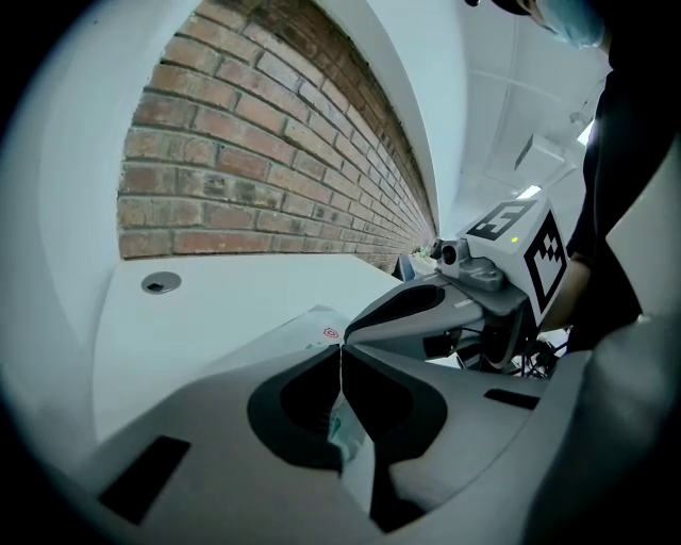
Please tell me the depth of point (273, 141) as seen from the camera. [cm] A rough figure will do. 30 centimetres
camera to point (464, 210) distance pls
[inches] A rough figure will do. 142 inches
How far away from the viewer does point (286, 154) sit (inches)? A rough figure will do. 13 inches
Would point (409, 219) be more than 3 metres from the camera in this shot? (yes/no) no
